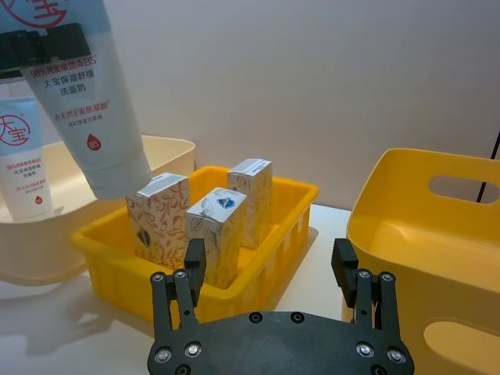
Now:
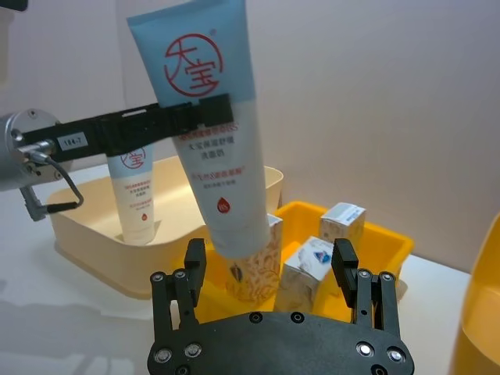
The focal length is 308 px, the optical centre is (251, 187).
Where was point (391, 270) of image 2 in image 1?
[297, 212]
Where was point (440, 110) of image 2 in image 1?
[330, 65]
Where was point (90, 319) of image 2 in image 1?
out of view
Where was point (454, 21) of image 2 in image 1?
out of view
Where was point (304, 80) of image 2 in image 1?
[204, 44]
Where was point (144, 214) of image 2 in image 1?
[37, 197]
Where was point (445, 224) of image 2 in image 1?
[347, 172]
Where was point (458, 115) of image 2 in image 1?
[346, 68]
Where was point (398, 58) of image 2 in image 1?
[289, 16]
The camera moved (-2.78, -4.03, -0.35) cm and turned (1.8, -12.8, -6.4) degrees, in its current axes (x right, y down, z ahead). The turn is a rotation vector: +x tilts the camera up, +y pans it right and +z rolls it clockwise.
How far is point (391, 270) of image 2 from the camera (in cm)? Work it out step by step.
In image 1: (297, 212)
Lens distortion: small
Without the rotation = (297, 212) rotated by (-1.8, 12.8, 6.4) degrees = (367, 233)
Shift in y = 233 - 270 = -37 px
Pixels from centre = 233 - 187 = 46 px
Depth = (focal length * move down - pixels from centre * move ahead) / shift = (308 * (-4.03) - 46 * (-0.35)) / (-37) = (-1241.24 - (-16.1)) / (-37) = -1225.14 / (-37) = 33.1 cm
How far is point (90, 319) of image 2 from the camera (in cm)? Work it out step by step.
In image 1: out of view, so can't triangulate
Estimated depth: about 33.7 cm
